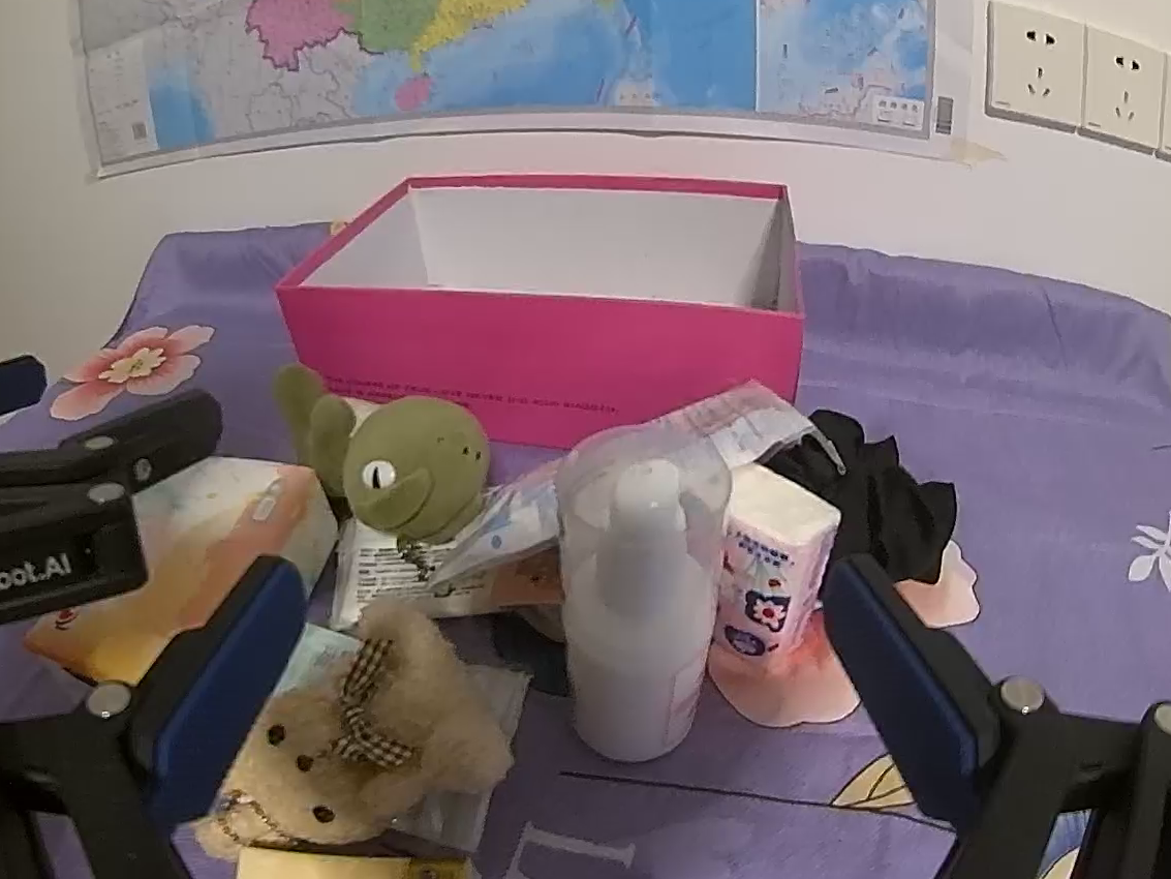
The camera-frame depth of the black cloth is 23 cm.
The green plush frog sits 25 cm from the camera.
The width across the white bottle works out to 4 cm.
